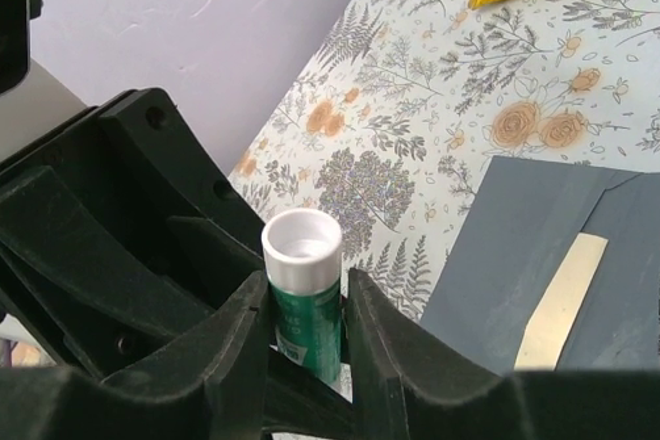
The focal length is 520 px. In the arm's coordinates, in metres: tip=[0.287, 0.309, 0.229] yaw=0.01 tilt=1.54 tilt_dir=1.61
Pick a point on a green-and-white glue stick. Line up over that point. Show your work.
Green-and-white glue stick: at (301, 241)
Where the gripper would land: (618, 423)
Offset right in the image ≈ 0.016 m (measured parallel to the ground, though from here the point appears left of the landing spot)
Offset up in the image ≈ -0.002 m
Image right, in the arm's axes = (cos(yaw), sin(yaw)) = (cos(0.01), sin(0.01)) = (1.000, 0.010)
Image up, in the arm's axes = (-sin(yaw), cos(yaw)) = (-0.010, 1.000)
Move = offset right × image right + offset up × image up = 0.016 × (1.000, 0.010) + (-0.002) × (-0.010, 1.000) = (0.016, -0.002) m
Target = tip + move = (0.287, 0.309) + (0.016, -0.002) = (0.303, 0.307) m
Length of the move = √(0.016² + (-0.002)²) = 0.016 m
Lined up before moving (within 0.02 m)? 0.016 < 0.02, so yes
